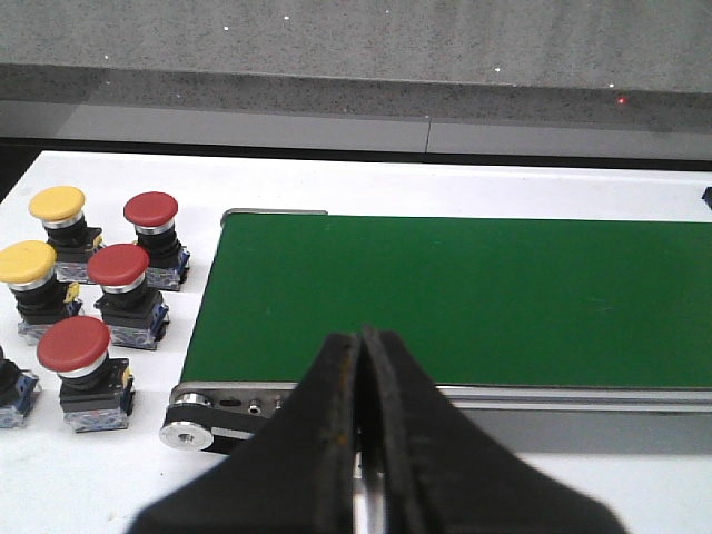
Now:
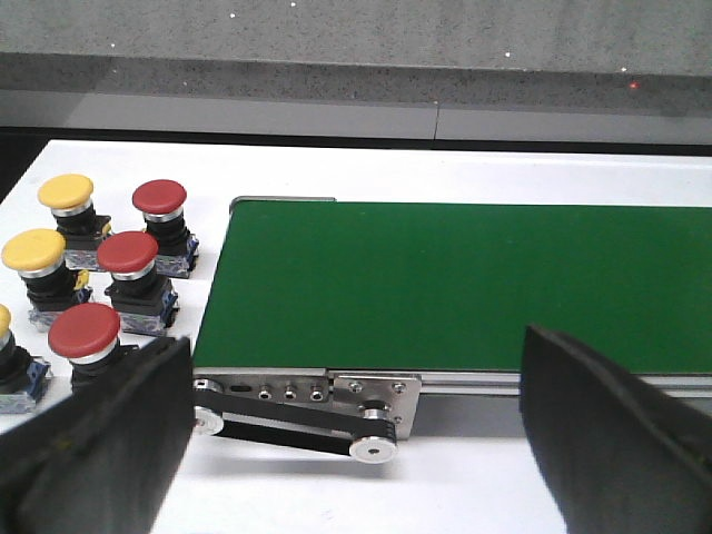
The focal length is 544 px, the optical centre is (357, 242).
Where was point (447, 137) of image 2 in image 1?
[439, 150]
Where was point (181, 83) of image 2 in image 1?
[175, 96]
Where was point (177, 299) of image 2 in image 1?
[167, 312]
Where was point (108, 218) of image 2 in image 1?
[99, 230]
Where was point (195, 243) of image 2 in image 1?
[186, 255]
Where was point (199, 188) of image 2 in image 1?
[192, 200]
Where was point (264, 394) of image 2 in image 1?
[253, 408]
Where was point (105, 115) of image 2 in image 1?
[97, 126]
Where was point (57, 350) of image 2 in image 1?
[45, 364]
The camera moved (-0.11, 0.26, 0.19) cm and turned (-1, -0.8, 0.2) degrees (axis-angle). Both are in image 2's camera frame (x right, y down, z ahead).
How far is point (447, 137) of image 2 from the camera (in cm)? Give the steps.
Match in image 1: (439, 150)
Lens distortion: small
Corrected for the turn = (439, 150) rotated by (1, 0.8, -0.2) degrees = (447, 140)
Shift in y = 140 − 137 = 3 px, too small to triangulate
Estimated depth ≈ 59.1 cm
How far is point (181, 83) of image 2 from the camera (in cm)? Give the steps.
Match in image 1: (175, 96)
Lens distortion: small
Corrected for the turn = (175, 96) rotated by (1, 0.8, -0.2) degrees = (182, 87)
Shift in y = 87 − 83 = 4 px, too small to triangulate
Estimated depth ≈ 54.5 cm
